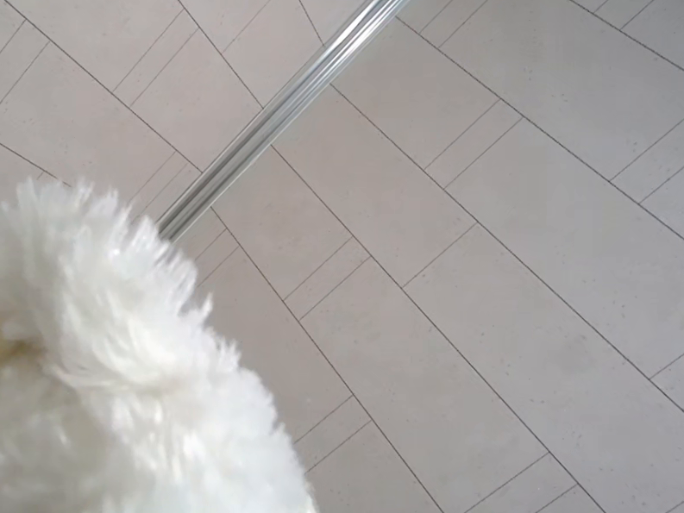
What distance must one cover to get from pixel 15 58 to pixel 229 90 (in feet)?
1.062

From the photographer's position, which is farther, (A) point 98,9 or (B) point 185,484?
(A) point 98,9

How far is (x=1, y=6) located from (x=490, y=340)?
0.660 m

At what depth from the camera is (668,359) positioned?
2.413ft

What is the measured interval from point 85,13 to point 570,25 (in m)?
0.602

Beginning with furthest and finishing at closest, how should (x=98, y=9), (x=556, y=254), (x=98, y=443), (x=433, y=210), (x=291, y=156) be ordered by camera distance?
(x=291, y=156) > (x=433, y=210) > (x=556, y=254) > (x=98, y=9) > (x=98, y=443)

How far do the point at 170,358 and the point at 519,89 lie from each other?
2.726 feet

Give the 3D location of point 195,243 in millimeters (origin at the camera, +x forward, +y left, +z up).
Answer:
(918, 241, 18)

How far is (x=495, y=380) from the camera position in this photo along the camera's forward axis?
76.5 centimetres

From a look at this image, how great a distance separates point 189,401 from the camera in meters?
0.080

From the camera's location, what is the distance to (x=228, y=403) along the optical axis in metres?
0.085

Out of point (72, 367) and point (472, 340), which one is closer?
point (72, 367)

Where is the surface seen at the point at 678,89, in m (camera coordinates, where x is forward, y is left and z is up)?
(0.808, -0.351, 0.172)

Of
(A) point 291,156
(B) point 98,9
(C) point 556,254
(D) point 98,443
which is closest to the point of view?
(D) point 98,443

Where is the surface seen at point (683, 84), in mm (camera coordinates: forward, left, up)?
(806, -355, 177)

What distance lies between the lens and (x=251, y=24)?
785 mm

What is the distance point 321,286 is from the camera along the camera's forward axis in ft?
2.783

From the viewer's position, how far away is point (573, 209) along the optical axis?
0.798m

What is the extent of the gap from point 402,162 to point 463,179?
8.2 centimetres

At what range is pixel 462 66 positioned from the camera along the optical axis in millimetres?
880

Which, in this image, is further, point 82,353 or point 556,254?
point 556,254

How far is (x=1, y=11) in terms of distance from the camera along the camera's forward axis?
0.531 meters

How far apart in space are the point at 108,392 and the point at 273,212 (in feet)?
2.717
